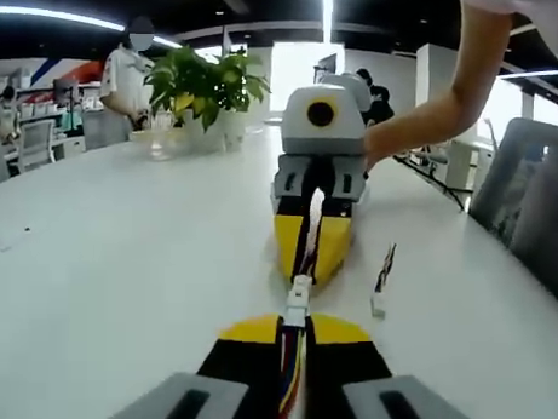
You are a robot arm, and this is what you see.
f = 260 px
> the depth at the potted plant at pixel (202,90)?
0.594 metres.
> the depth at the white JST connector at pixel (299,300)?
0.134 metres.
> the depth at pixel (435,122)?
0.296 metres.
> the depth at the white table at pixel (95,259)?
0.182 metres.
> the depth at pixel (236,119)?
0.678 metres.
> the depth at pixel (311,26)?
3.883 metres.
